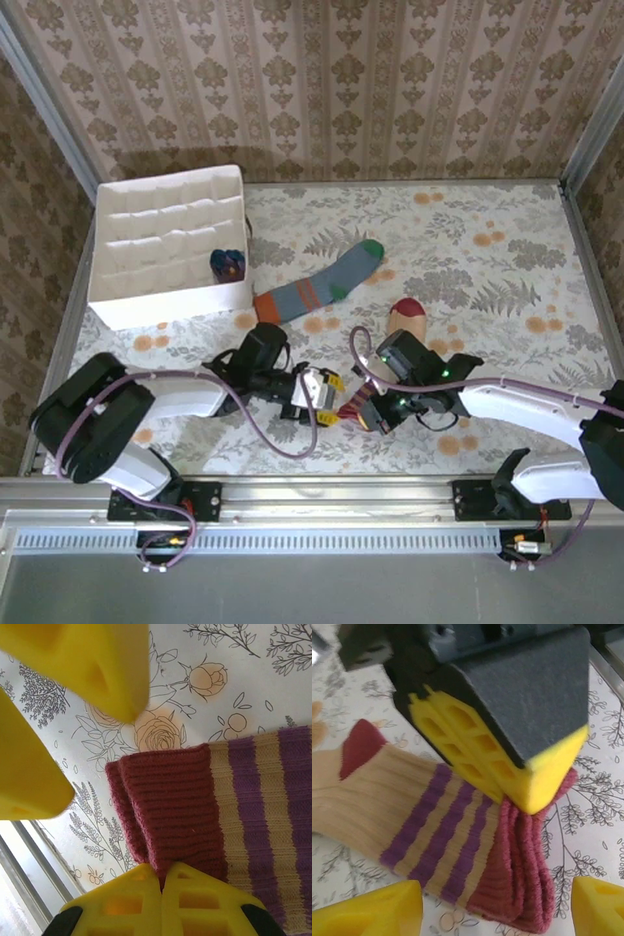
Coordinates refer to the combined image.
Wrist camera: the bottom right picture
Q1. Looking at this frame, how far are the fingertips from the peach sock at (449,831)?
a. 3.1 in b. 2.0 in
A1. a

